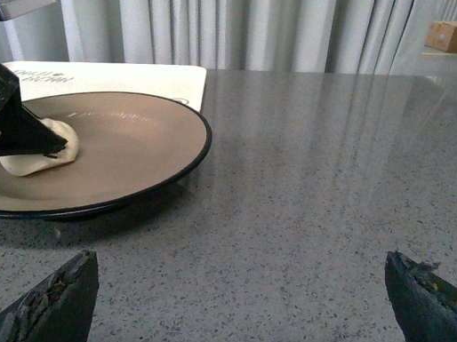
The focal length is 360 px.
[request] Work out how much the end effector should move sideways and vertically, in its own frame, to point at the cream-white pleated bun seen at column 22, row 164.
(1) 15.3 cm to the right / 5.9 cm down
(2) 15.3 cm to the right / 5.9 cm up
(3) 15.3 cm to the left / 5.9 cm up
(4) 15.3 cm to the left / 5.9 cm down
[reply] 4
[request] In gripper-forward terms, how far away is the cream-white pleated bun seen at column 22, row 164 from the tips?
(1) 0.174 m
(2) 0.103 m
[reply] 1
